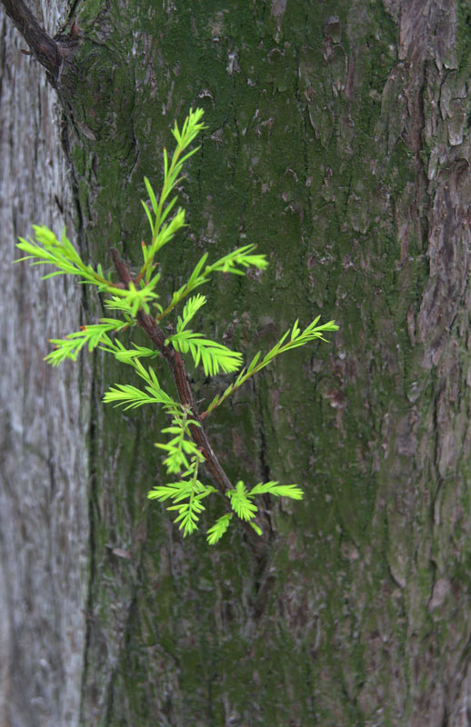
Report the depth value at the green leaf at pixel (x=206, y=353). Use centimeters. around 28.4 centimeters
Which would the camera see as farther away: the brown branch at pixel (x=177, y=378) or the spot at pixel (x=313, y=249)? the spot at pixel (x=313, y=249)
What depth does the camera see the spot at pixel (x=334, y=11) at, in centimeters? around 35.8 centimeters
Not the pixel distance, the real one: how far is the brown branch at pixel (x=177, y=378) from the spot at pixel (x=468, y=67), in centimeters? around 22.6 centimeters
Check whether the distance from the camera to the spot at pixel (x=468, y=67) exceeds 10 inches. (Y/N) Y
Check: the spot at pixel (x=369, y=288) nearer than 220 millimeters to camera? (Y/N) N
